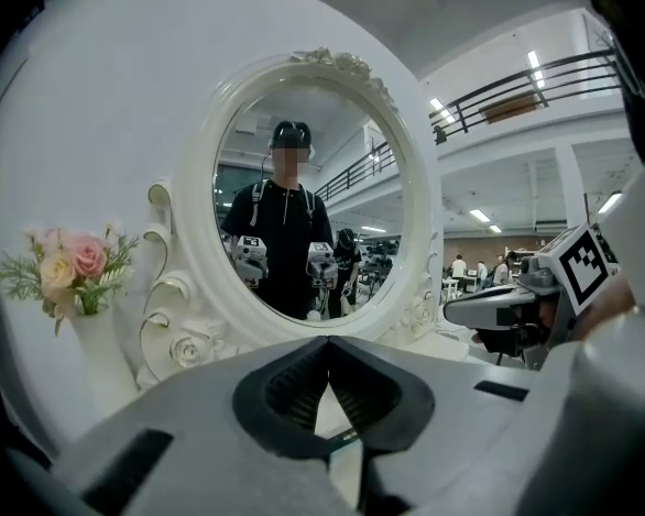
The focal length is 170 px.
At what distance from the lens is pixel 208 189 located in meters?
0.20

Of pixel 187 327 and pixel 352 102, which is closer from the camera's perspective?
pixel 187 327

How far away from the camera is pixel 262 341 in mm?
228

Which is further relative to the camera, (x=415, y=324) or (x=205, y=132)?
(x=415, y=324)

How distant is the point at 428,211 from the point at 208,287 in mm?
522

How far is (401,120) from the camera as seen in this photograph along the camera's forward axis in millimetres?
352

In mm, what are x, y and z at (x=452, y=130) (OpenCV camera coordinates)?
(2393, -2354, 2098)

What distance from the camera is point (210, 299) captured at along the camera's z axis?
0.643 ft

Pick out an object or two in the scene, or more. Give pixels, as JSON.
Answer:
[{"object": "mirror", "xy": [415, 183]}]

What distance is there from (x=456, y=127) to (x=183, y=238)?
3.93m

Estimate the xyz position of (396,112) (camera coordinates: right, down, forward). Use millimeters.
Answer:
(203, -401, 344)

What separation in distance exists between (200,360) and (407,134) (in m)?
0.66

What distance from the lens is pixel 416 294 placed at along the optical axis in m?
0.40

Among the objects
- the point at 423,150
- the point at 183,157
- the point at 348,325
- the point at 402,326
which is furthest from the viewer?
the point at 423,150

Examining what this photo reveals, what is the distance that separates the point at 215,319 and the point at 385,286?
370 millimetres

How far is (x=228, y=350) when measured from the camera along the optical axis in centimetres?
21.8

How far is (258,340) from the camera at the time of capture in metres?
0.23

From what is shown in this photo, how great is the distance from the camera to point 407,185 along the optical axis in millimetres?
420
